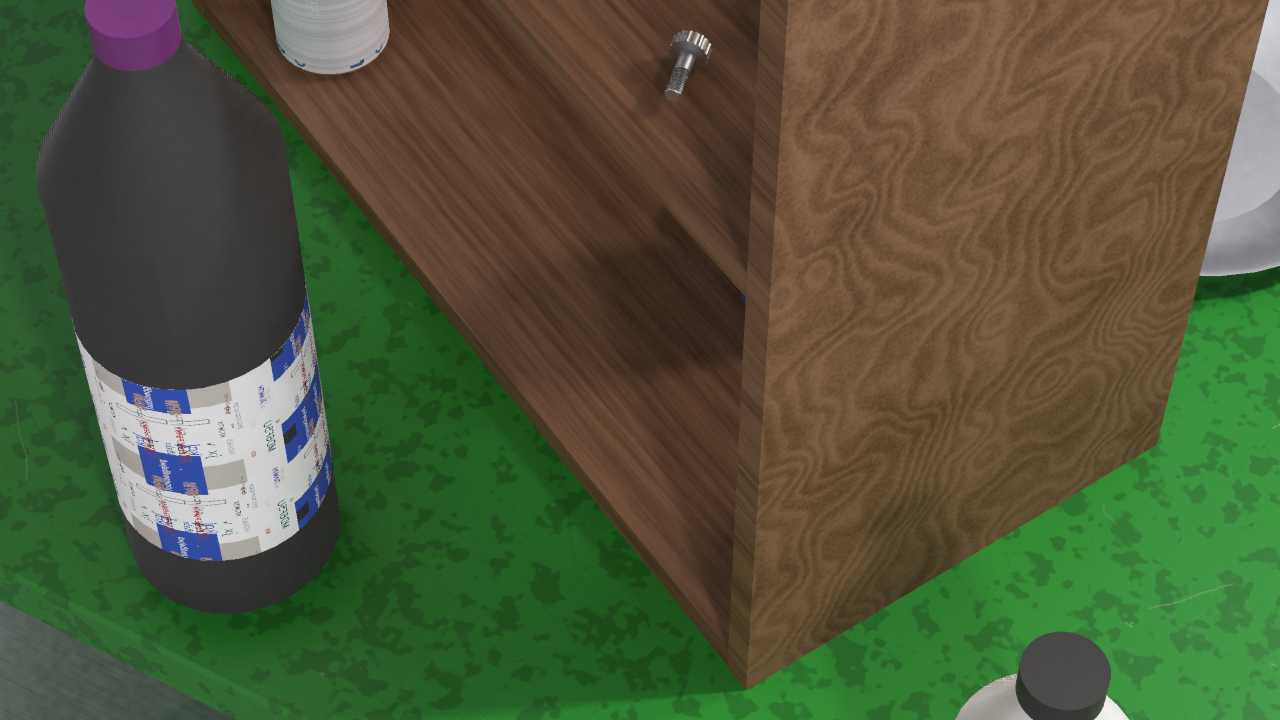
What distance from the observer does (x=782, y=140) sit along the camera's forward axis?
0.882 metres

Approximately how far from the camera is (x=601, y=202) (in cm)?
128.6

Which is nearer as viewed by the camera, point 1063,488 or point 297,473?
point 297,473

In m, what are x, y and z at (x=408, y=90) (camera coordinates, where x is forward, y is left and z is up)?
(1.326, 0.108, 0.125)

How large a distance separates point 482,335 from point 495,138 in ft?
0.373

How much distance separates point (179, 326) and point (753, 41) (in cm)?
22.8

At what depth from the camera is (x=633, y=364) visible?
1.231 m

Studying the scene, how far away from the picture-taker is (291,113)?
132.2cm

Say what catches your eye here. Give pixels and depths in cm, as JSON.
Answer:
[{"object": "bottle", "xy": [191, 314], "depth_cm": 101.2}]

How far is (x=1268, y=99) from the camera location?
1.336m

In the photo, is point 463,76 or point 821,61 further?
point 463,76

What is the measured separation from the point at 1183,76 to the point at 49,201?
0.400m

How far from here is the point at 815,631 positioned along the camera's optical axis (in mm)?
1149

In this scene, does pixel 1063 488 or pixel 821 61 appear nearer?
pixel 821 61

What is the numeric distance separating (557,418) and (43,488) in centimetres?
21.9

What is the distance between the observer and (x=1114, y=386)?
3.788 ft

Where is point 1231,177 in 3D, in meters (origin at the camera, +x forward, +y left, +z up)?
(1.307, -0.271, 0.084)

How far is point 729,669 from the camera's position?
115.4 centimetres
